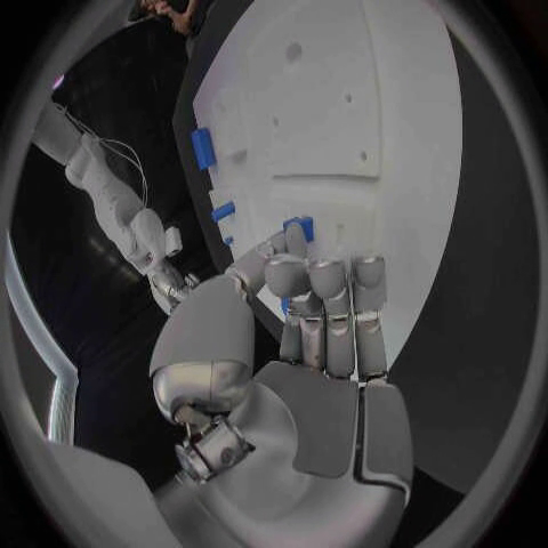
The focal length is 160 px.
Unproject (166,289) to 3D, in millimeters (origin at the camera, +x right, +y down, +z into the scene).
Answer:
(-251, 27, 304)

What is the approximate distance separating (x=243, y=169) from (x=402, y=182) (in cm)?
18.9

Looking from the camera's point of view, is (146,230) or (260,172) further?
(146,230)

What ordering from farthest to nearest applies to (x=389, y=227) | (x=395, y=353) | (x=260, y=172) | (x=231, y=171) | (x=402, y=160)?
(x=231, y=171) > (x=260, y=172) > (x=395, y=353) > (x=389, y=227) > (x=402, y=160)

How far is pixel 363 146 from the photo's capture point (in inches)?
2.99

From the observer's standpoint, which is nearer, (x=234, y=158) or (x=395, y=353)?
(x=395, y=353)

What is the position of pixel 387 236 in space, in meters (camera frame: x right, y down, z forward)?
(0.081, -0.022, 0.095)

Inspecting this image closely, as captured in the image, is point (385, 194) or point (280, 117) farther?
point (280, 117)

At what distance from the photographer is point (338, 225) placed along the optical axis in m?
0.118

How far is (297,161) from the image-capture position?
4.74 inches

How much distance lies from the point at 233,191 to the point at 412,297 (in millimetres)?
250

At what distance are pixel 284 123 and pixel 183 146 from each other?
0.497m

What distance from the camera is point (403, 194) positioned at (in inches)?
2.94

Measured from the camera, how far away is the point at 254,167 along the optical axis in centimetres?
17.8

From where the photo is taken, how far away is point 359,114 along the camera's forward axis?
6.8cm

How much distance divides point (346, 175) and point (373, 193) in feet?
0.076

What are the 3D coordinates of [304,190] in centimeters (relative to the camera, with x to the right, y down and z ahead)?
(2.6, -6.3, 13.6)

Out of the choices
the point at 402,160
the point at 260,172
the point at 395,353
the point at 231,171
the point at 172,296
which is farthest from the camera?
the point at 172,296

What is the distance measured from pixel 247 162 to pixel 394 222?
0.178 m

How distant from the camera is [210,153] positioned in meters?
0.234

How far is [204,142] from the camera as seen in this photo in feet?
0.716

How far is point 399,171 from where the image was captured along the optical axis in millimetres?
71
